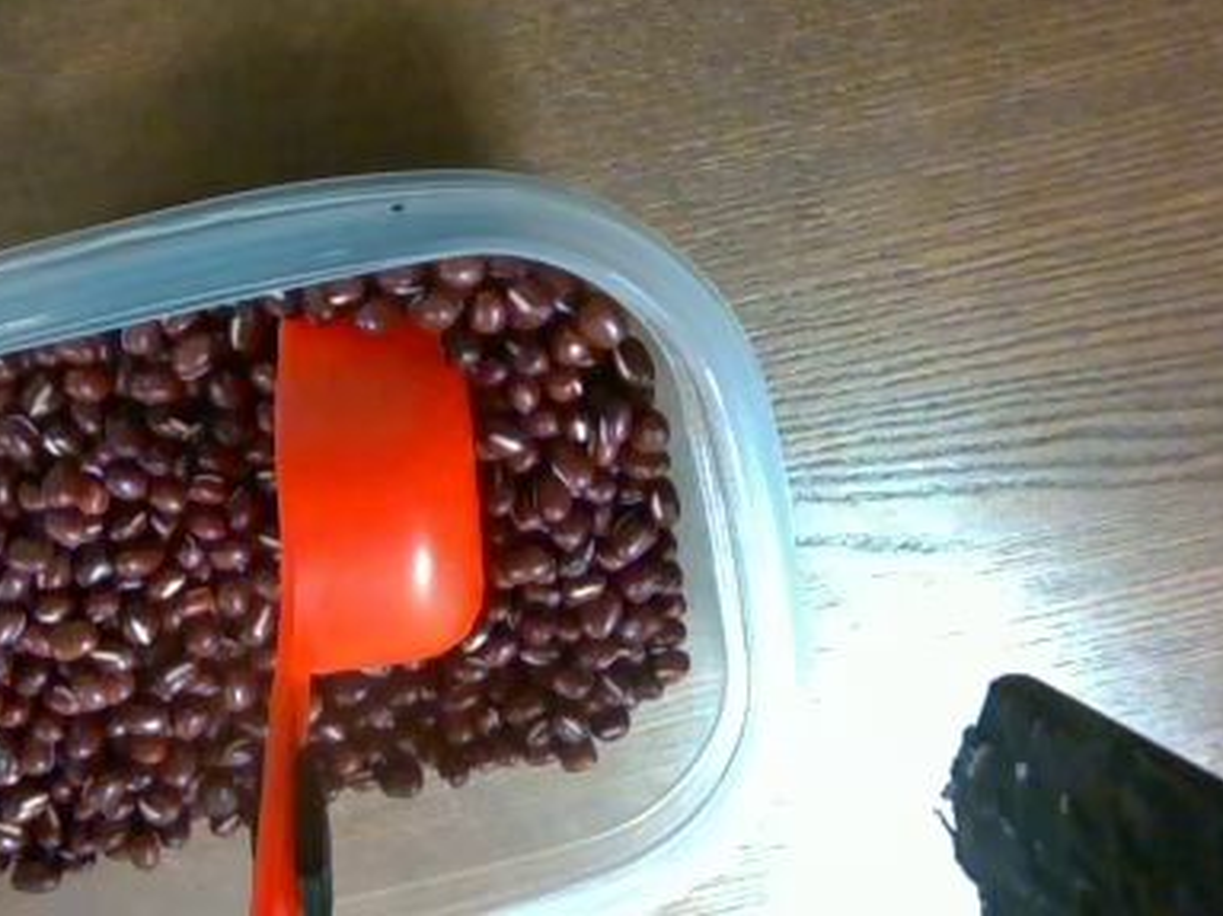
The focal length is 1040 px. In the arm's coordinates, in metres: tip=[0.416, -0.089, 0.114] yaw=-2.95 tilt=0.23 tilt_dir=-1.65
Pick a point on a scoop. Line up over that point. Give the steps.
Scoop: at (378, 515)
Spot straight below the gripper: (456, 500)
Offset right in the picture ≈ -0.011 m
Offset up in the picture ≈ -0.001 m
Picture right, in the arm's axes = (cos(yaw), sin(yaw)) = (cos(-2.95), sin(-2.95)) = (-0.982, -0.190)
Picture up, in the arm's axes = (-sin(yaw), cos(yaw)) = (0.190, -0.982)
Move = offset right · picture right + offset up · picture up = -0.011 · (-0.982, -0.190) + (-0.001) · (0.190, -0.982) = (0.011, 0.003) m
New position = tip + move = (0.416, -0.089) + (0.011, 0.003) = (0.427, -0.086) m
Length of the move = √(0.011² + 0.003²) = 0.011 m
Already lined up (within 0.02 m)? 0.011 < 0.02, so yes
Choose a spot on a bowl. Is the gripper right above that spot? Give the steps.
Bowl: at (534, 840)
Spot straight below the gripper: (456, 500)
Offset right in the picture ≈ 0.013 m
Offset up in the picture ≈ -0.063 m
Picture right, in the arm's axes = (cos(yaw), sin(yaw)) = (cos(-2.95), sin(-2.95)) = (-0.982, -0.190)
Picture up, in the arm's axes = (-sin(yaw), cos(yaw)) = (0.190, -0.982)
Move = offset right · picture right + offset up · picture up = 0.013 · (-0.982, -0.190) + (-0.063) · (0.190, -0.982) = (-0.025, 0.059) m
New position = tip + move = (0.416, -0.089) + (-0.025, 0.059) = (0.391, -0.030) m
Length of the move = √((-0.025)² + 0.059²) = 0.064 m
Lined up (within 0.02 m)? 0.064 ≥ 0.02, so no
